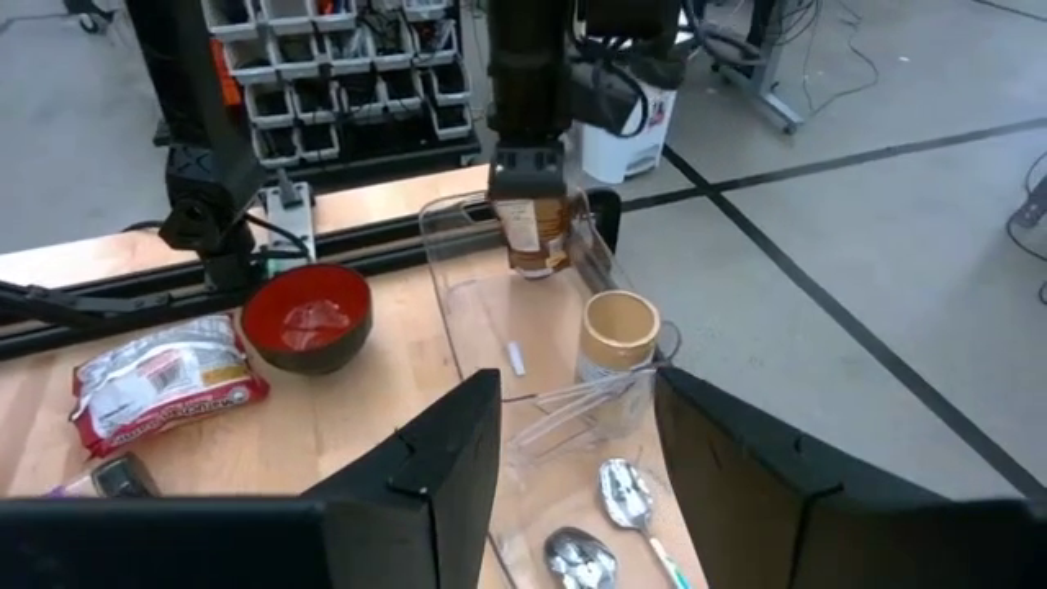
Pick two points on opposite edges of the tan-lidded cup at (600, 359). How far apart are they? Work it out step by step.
Physical span ≈ 5.0 cm
Edges: (577, 356), (642, 366)
Span in the image = √((642 − 577)² + (366 − 356)²) = 66 px
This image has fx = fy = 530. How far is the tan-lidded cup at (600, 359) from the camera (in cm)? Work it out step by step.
Depth = focal length × physical span / span in the image = 530 × 5.0 / 66 = 40.2 cm
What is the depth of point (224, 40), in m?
1.811
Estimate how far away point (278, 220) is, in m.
0.637
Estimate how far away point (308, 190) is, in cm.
69.2
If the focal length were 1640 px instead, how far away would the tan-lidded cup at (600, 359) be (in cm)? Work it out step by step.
Depth = focal length × physical span / span in the image = 1640 × 5.0 / 66 = 124.2 cm
